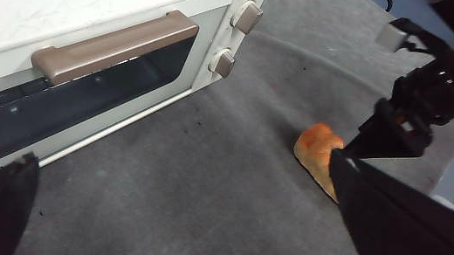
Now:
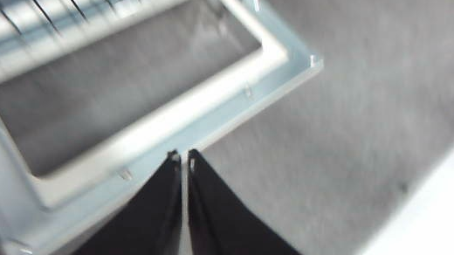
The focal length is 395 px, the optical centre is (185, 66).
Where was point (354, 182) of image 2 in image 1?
out of view
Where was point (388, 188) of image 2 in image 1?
out of view
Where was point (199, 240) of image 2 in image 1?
on the gripper
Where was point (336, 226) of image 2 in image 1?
out of view
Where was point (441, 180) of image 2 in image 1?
out of view
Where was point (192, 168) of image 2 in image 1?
on the gripper
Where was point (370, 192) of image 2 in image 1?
out of view
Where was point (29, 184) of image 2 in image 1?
out of view
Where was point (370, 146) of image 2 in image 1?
out of view
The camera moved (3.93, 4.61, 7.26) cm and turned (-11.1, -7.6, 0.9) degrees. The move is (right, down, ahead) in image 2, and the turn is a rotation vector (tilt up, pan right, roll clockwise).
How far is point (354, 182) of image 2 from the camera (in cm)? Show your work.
Same point in image 1: out of view, so can't triangulate
Depth by eye ≈ 34.6 cm
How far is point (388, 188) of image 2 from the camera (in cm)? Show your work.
Same point in image 1: out of view, so can't triangulate
Depth by eye ≈ 34.8 cm
